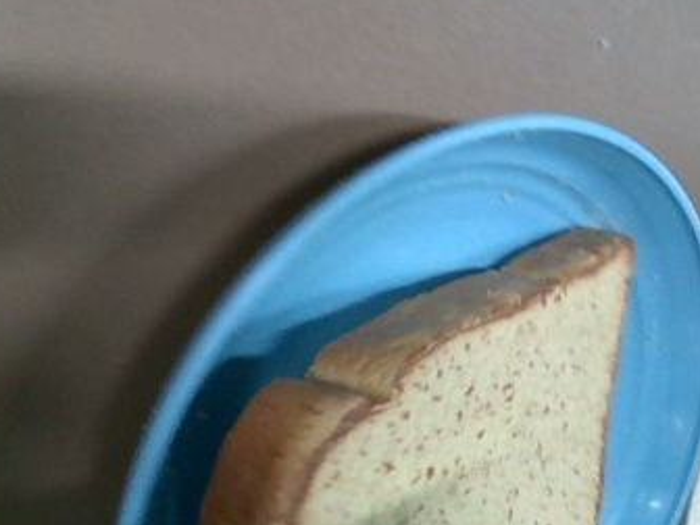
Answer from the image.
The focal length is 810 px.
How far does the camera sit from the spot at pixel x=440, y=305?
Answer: ~0.176 m
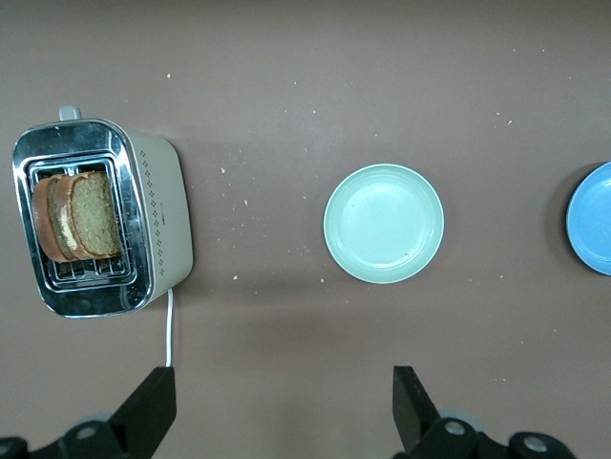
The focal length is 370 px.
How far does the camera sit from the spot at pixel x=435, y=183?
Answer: ~0.623 m
